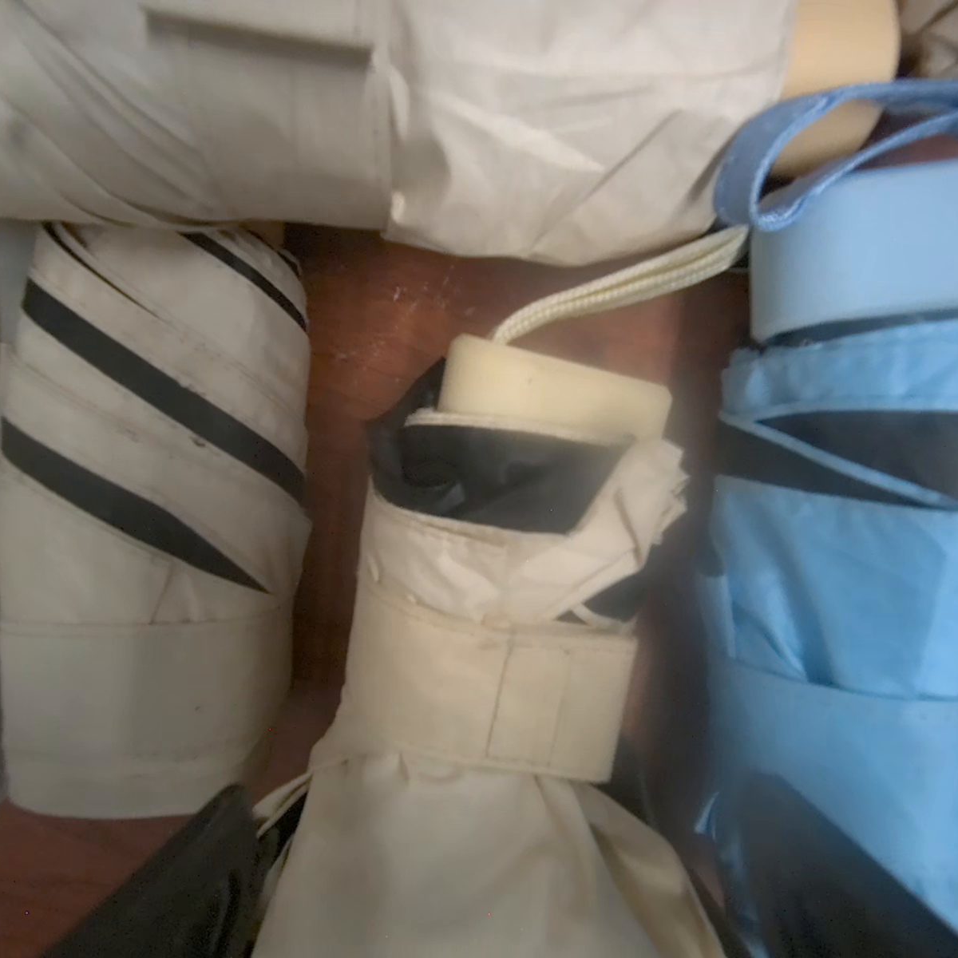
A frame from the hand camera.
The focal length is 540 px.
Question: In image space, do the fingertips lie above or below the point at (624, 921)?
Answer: Above.

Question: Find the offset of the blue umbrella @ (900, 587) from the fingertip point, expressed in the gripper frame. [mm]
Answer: Right by 66 mm, up by 34 mm and forward by 12 mm.

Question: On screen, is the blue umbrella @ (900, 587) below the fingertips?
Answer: No.

